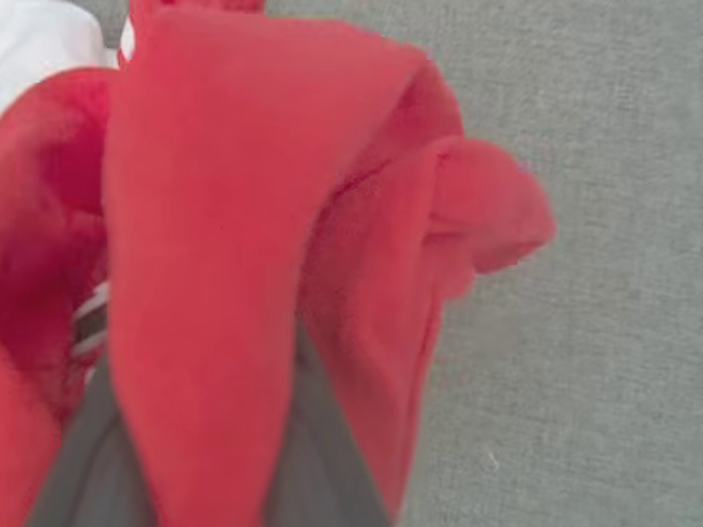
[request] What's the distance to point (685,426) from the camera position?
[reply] 9.3 inches
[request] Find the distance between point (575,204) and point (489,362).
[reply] 2.4 inches
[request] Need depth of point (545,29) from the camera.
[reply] 10.2 inches
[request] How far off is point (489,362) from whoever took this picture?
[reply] 9.3 inches
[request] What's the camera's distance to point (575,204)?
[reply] 9.7 inches
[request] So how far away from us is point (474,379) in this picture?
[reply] 9.3 inches
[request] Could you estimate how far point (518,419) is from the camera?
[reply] 9.2 inches
